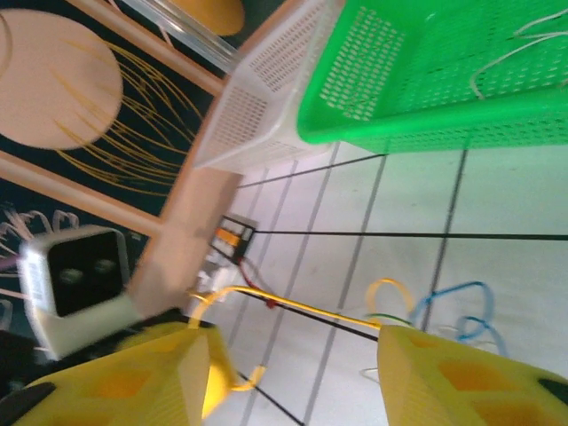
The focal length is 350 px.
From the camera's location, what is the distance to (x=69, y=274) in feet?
0.598

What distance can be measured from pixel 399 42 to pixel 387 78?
49 mm

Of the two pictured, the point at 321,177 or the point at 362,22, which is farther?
the point at 321,177

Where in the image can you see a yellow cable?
(306, 311)

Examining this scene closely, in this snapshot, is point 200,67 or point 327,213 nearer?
point 327,213

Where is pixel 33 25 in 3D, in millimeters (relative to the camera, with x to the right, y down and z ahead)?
(-455, -347, 631)

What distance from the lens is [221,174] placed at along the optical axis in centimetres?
81.2

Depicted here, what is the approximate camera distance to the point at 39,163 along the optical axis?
0.631m

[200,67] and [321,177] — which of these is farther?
[200,67]

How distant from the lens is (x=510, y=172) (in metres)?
0.273

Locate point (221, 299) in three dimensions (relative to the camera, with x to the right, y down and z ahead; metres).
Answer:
(-0.104, 0.139, 0.586)

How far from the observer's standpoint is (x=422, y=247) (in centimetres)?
31.1

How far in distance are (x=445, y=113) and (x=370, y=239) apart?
17.5 centimetres

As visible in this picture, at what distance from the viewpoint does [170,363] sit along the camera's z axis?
0.071 meters

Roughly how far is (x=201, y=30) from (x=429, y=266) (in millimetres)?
715

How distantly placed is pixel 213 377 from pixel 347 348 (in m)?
0.214

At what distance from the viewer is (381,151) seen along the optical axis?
1.280 feet

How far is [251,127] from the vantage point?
0.758 metres
